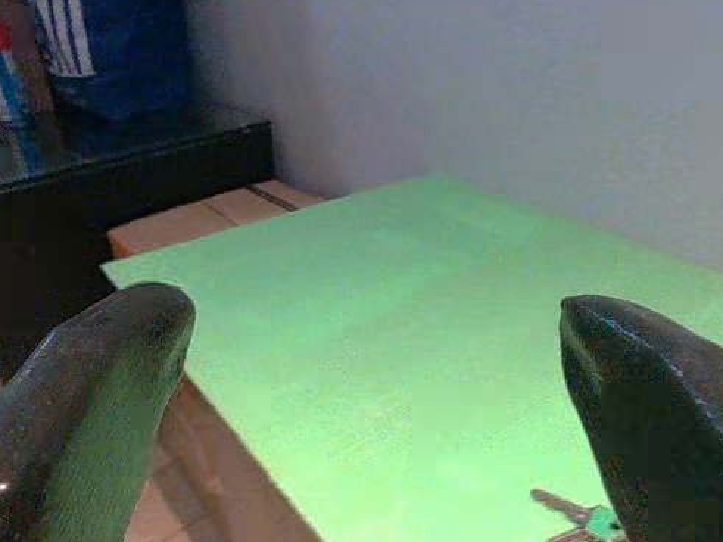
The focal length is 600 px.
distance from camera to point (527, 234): 61.3 centimeters
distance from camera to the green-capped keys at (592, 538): 30.8 centimeters
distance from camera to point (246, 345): 44.7 centimeters
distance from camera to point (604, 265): 55.8 centimeters
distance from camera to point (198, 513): 90.9 centimeters
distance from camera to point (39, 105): 104.8 centimeters
